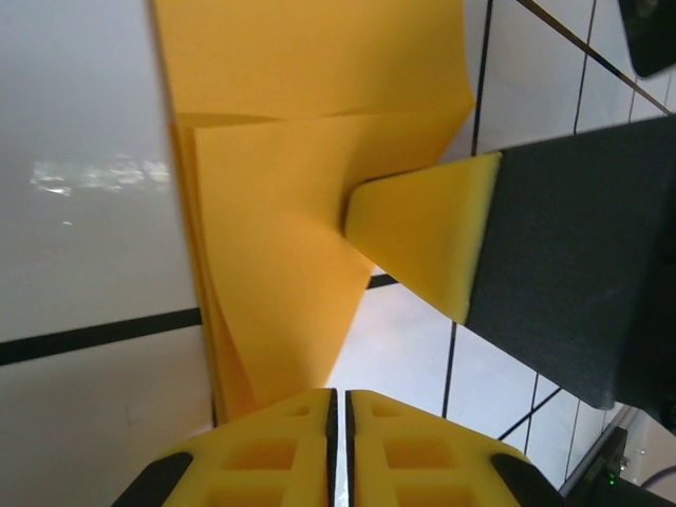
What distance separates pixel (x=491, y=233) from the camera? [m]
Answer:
0.082 m
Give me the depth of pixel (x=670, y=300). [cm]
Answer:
7.5 cm
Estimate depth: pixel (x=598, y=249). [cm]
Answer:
7.6 cm
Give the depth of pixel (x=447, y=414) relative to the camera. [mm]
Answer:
172 mm
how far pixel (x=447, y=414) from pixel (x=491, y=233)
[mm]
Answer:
116 mm
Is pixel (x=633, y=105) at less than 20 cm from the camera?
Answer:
nope
